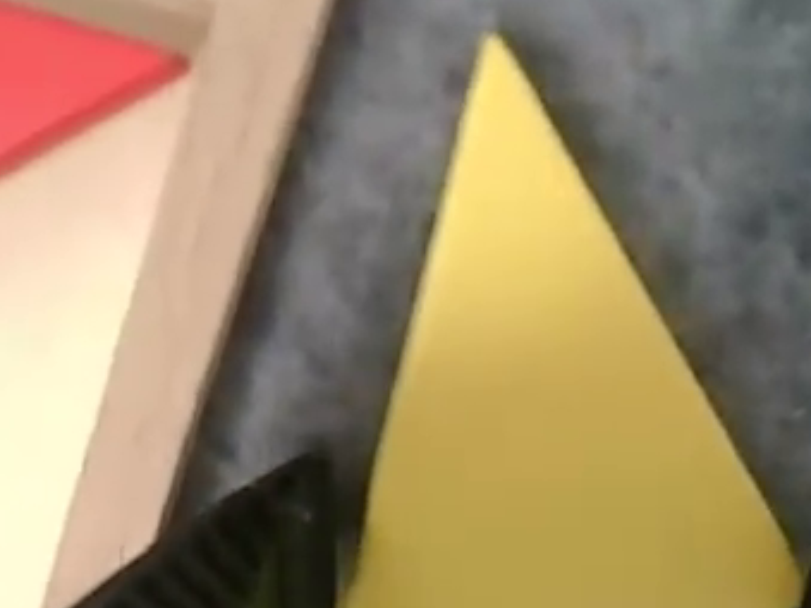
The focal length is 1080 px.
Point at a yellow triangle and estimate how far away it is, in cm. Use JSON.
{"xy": [575, 539], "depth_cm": 11.8}
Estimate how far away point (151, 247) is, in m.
0.109
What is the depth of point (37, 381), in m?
0.119
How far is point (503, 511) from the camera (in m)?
0.118
